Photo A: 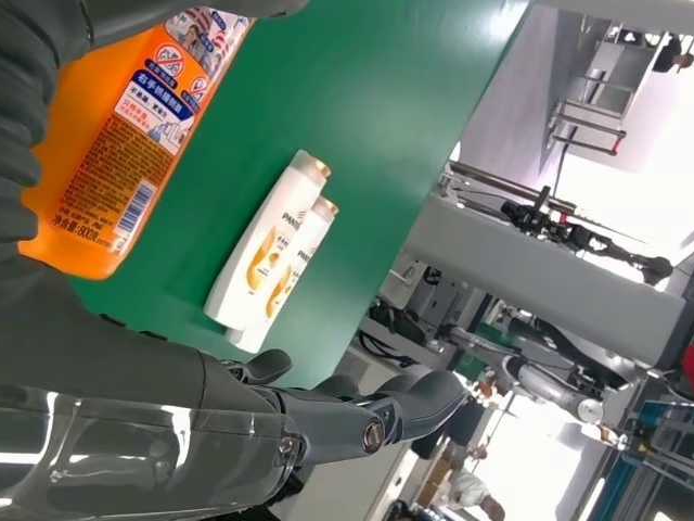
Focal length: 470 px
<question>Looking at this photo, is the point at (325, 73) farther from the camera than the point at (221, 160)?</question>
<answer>yep</answer>
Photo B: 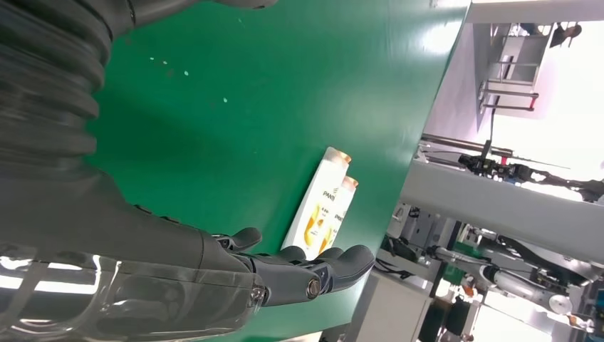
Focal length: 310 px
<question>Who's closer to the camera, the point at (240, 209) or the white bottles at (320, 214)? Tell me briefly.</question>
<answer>I'd say the point at (240, 209).</answer>
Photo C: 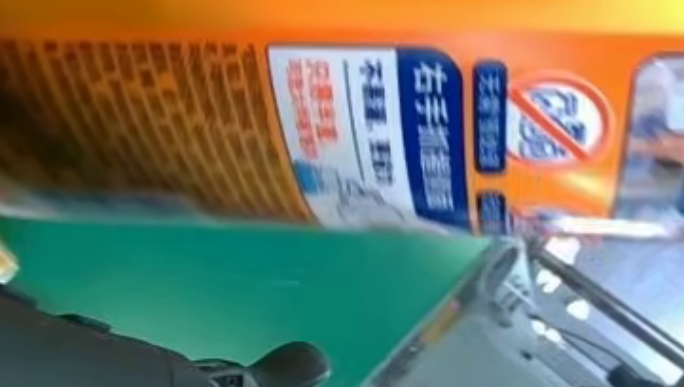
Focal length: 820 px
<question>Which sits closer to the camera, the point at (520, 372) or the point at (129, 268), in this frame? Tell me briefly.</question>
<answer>I'd say the point at (129, 268).</answer>
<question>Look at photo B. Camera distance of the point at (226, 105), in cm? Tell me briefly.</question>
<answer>The depth is 30.6 centimetres.</answer>
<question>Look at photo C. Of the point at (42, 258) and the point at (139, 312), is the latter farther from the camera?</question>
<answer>yep</answer>
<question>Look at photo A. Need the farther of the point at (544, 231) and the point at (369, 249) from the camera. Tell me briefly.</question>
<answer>I'd go with the point at (544, 231).</answer>
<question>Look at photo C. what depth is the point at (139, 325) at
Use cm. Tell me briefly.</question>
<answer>Somewhere near 50.3 centimetres.</answer>
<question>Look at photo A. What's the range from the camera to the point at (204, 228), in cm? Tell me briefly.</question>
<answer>The camera is 42.6 centimetres from the point at (204, 228).</answer>
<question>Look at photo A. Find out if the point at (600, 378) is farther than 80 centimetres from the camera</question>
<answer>yep</answer>
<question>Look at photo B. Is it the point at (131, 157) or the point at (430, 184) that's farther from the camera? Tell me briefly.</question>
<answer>I think the point at (430, 184).</answer>
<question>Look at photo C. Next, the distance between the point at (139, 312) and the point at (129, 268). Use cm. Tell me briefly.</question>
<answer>Approximately 3.7 centimetres.</answer>
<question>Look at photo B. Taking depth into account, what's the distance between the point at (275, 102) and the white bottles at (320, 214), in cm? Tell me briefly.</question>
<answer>About 17.9 centimetres, straight-line.</answer>
